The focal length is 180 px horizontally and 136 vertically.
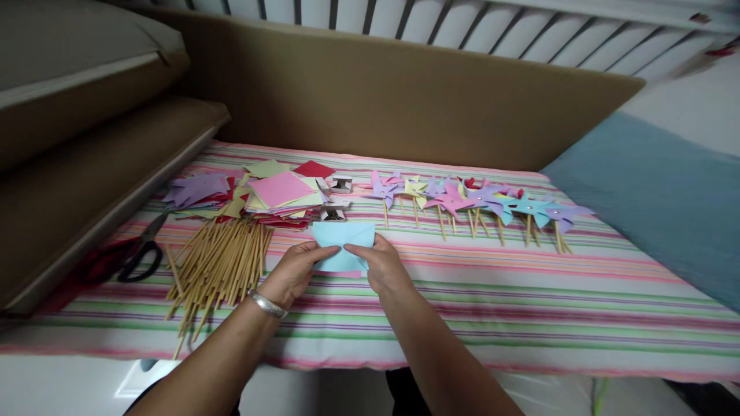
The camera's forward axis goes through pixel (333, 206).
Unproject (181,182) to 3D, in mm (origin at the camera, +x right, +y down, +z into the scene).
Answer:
(-353, -73, 421)

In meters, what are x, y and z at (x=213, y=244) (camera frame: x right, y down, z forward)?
(-0.221, 0.093, 0.335)

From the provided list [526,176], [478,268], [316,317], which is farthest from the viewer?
[526,176]

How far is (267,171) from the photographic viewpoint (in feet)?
1.655

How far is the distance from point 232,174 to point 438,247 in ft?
1.802

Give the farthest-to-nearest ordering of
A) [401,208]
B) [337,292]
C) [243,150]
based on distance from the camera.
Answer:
1. [243,150]
2. [401,208]
3. [337,292]

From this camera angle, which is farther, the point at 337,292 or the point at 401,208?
the point at 401,208

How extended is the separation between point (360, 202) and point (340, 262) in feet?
0.761

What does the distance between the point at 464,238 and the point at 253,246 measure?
45.6cm

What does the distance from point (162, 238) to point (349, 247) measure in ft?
1.145

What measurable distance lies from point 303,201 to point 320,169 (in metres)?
0.255

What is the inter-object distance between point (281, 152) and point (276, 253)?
462 mm

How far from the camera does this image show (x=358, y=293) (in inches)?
12.10

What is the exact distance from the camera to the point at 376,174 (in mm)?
528

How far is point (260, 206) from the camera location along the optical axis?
33.5 cm

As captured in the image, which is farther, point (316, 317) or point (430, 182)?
point (430, 182)

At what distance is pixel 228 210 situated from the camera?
39.2 centimetres

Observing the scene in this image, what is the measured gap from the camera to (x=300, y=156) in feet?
2.013

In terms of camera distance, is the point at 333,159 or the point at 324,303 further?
the point at 333,159

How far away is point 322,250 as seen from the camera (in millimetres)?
260

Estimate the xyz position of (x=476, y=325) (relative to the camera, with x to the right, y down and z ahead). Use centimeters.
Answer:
(22.3, 24.4, 28.1)

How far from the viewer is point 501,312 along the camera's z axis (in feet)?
0.979

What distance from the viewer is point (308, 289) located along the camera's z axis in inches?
11.93
